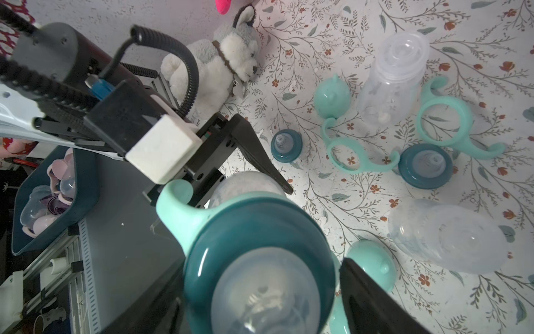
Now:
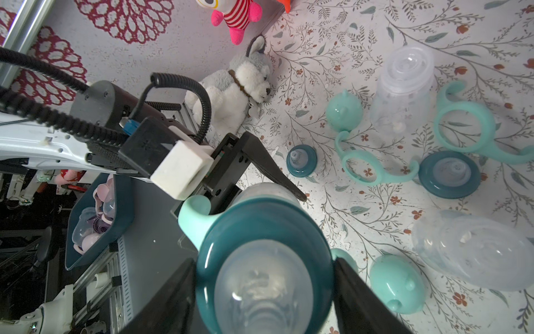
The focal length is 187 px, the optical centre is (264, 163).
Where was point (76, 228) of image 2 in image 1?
[26, 209]
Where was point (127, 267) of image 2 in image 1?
[90, 252]
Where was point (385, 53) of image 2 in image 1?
[375, 42]
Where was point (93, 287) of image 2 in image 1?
[48, 273]
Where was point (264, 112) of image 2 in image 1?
[249, 92]
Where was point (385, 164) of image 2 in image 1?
[368, 153]
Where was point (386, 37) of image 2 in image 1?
[378, 26]
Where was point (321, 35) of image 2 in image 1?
[313, 15]
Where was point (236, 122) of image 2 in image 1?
[219, 100]
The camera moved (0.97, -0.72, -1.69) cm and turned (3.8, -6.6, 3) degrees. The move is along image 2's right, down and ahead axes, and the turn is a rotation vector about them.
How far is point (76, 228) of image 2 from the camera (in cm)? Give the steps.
Match in image 1: (26, 209)
Lens distortion: small
Without the rotation = (26, 209) rotated by (-3.8, 6.6, -3) degrees = (74, 226)
Parallax in x = 74 − 76 = -2 px, too small to triangulate
Depth ≈ 70.6 cm
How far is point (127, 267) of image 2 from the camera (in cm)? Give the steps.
Match in image 1: (90, 252)
Lens distortion: small, but non-square pixels can throw off triangulation
Depth ≈ 62.6 cm
